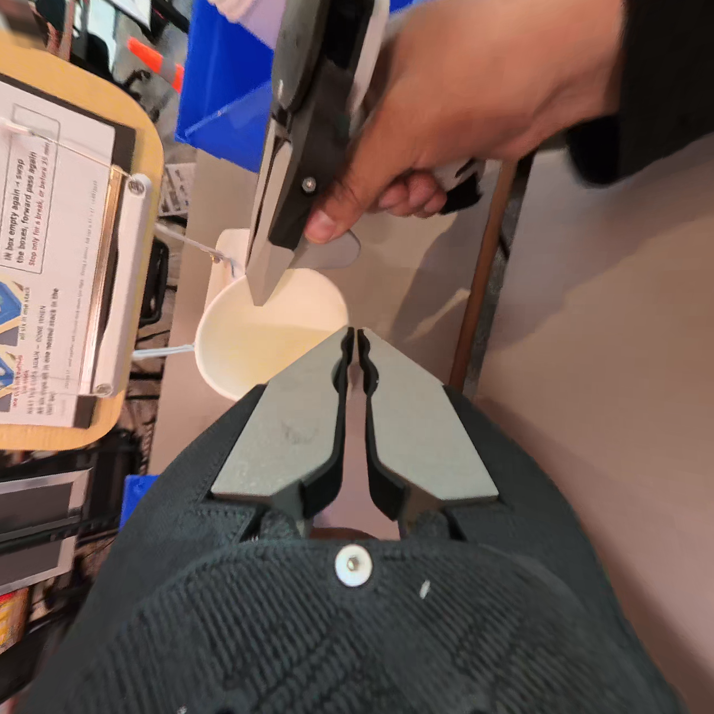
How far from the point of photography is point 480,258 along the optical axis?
0.217m

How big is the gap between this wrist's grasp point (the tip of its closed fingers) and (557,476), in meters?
0.152

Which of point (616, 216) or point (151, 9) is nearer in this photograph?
point (616, 216)

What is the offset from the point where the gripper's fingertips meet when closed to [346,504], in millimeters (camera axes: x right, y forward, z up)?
(-9, 130, -154)

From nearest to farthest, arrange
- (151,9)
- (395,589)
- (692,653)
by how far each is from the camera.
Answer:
1. (395,589)
2. (692,653)
3. (151,9)

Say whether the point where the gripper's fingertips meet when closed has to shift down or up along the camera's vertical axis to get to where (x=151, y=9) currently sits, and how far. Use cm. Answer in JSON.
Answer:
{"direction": "up", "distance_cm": 60.3}

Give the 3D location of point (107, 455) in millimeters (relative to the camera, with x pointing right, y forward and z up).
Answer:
(-1376, 1650, -544)

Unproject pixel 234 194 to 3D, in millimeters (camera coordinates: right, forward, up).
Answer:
(-189, 463, 251)

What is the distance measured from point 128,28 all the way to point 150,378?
477.1 centimetres

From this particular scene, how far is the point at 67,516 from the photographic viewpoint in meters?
0.652

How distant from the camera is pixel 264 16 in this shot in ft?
0.787

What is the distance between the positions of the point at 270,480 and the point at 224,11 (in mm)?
363

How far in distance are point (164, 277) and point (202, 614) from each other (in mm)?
2084

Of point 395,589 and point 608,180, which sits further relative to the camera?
point 608,180

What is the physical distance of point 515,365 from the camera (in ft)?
0.653

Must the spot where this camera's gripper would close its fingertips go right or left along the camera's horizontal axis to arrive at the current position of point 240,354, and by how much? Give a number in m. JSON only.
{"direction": "left", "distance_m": 0.069}

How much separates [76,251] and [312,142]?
0.932 feet

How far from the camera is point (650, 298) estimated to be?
0.160m

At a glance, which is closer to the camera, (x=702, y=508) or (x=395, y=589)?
(x=395, y=589)

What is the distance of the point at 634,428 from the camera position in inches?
6.31

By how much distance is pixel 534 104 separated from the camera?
0.116m

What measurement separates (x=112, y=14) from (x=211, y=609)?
6.200 m

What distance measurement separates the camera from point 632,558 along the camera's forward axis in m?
0.158

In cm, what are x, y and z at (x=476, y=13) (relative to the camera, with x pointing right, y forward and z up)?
(4.2, 10.5, 12.1)

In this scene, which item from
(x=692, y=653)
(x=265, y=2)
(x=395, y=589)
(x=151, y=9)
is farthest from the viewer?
(x=151, y=9)

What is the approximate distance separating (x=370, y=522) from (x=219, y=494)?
234 mm

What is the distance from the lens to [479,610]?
45 millimetres
